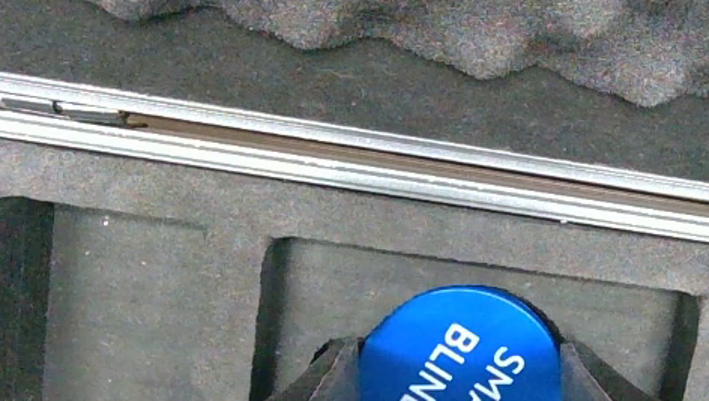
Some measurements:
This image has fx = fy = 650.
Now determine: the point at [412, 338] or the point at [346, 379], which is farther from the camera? point at [412, 338]
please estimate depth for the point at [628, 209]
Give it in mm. 123
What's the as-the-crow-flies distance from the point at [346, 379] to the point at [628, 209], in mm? 63
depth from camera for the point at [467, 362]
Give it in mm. 142
